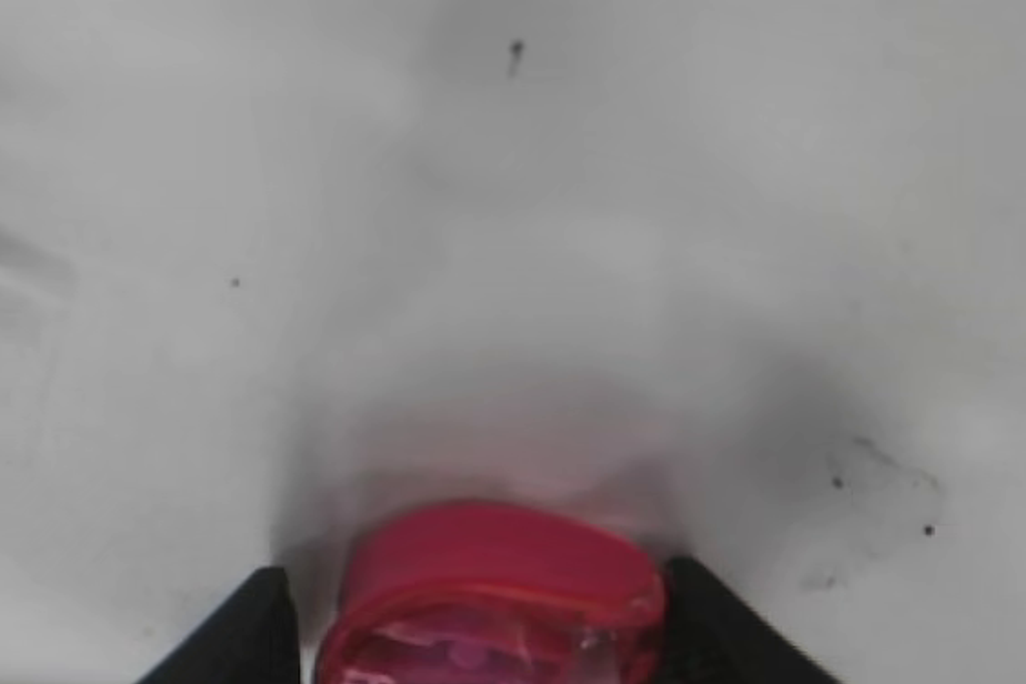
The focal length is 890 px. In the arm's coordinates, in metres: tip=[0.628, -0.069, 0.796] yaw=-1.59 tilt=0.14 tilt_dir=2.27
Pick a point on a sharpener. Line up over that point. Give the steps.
Sharpener: pixel (482, 664)
Where the gripper would land: (468, 589)
Gap right in the picture ≈ 0.003 m
Gap up in the picture ≈ 0.004 m
Picture right, in the arm's axes = (cos(yaw), sin(yaw)) = (cos(-1.59), sin(-1.59)) = (-0.019, -1.000)
Picture up, in the arm's axes = (-sin(yaw), cos(yaw)) = (1.000, -0.019)
Move = gap right * picture right + gap up * picture up = 0.003 * (-0.019, -1.000) + 0.004 * (1.000, -0.019) = (0.004, -0.003) m
New position = tip + move = (0.628, -0.069) + (0.004, -0.003) = (0.632, -0.072) m
Distance to move = sqrt(0.004^2 + (-0.003)^2) = 0.005 m
Lined up before the move (within 0.02 m)? 0.005 < 0.02, so yes
